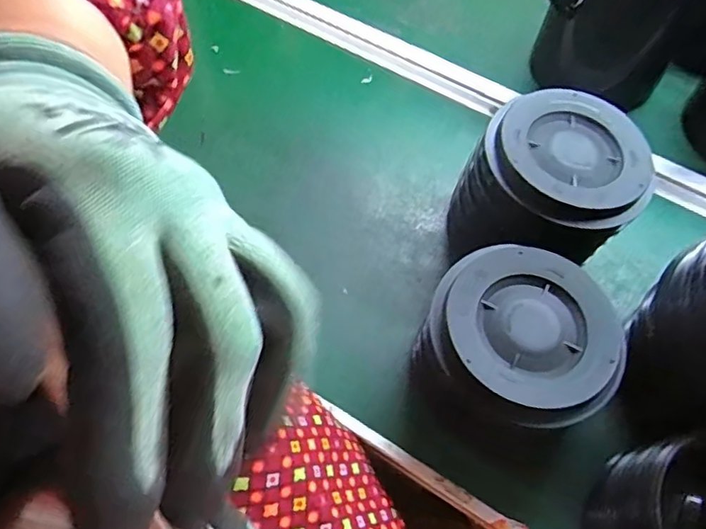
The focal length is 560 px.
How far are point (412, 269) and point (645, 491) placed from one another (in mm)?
224

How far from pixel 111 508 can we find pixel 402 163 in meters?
0.451

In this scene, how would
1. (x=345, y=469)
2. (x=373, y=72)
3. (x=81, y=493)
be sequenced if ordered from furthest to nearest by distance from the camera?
(x=373, y=72), (x=345, y=469), (x=81, y=493)

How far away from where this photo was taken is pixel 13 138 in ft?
0.454

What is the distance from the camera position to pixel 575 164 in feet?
1.330

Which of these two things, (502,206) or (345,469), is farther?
(502,206)

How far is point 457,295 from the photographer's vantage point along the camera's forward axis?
14.39 inches

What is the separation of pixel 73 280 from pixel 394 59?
0.530 m

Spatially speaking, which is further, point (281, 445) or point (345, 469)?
point (345, 469)

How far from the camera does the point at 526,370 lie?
0.345m

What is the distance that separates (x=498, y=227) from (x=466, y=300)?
0.097 metres

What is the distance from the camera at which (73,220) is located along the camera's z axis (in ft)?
0.411

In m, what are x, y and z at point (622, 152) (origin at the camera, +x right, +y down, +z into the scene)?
(0.196, -0.082, 0.416)

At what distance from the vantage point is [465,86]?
57.8cm

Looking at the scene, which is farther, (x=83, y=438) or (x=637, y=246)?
(x=637, y=246)

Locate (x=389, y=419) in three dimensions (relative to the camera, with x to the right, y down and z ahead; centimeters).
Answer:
(2.6, 11.2, 40.6)

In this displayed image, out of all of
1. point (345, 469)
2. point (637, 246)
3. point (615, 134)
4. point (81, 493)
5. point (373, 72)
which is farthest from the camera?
point (373, 72)

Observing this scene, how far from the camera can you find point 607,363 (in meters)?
0.344

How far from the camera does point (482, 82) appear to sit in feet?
1.885

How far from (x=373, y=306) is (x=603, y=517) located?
21.7cm

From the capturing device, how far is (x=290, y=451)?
0.300 meters

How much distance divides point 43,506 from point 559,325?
297 mm

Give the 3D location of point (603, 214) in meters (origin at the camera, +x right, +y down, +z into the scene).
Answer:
(0.169, -0.034, 0.383)
